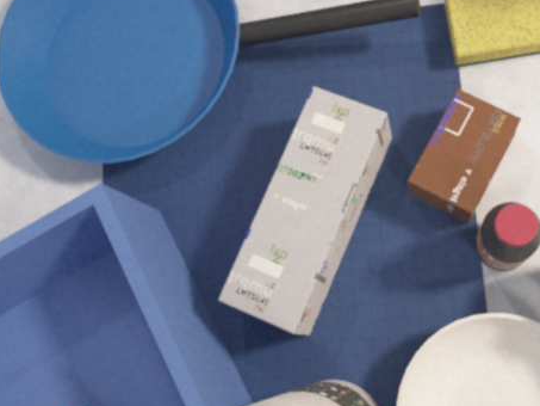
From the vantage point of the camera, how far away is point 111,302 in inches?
26.21

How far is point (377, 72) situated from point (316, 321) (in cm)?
24.0

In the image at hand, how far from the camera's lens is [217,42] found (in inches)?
27.29

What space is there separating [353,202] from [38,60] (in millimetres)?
364

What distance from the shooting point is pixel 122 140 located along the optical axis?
69.5 centimetres

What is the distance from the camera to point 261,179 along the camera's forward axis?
65.9 centimetres

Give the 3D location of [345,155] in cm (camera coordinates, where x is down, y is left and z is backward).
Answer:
(-3.9, -6.2, -56.9)

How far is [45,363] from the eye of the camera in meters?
0.668

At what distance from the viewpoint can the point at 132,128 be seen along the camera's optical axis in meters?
0.695

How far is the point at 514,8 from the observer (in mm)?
605

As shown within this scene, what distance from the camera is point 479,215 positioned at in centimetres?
60.8

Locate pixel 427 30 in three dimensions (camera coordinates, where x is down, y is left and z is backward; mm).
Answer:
(-165, -150, -651)

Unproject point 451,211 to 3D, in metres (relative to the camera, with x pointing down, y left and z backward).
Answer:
(0.008, -0.158, -0.598)

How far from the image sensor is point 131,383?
25.44 inches
